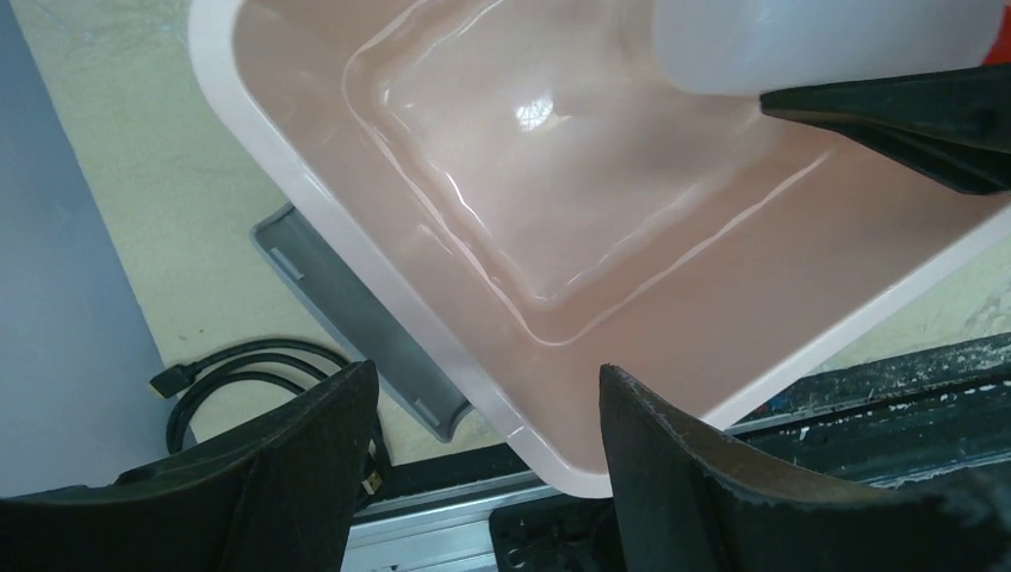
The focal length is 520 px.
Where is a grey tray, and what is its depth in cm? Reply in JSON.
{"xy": [363, 327], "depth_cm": 17.9}
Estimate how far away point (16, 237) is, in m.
0.266
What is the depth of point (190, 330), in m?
0.303
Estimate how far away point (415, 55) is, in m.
0.274
